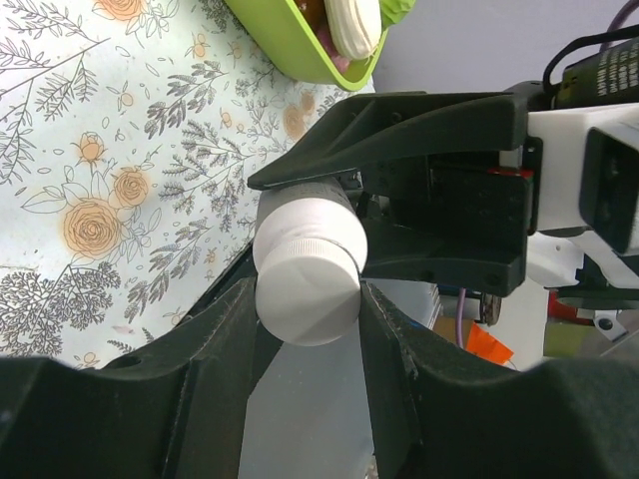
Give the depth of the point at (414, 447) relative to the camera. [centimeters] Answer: ~7 cm
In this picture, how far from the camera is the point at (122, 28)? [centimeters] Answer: ~28 cm
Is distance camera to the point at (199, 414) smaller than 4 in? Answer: yes
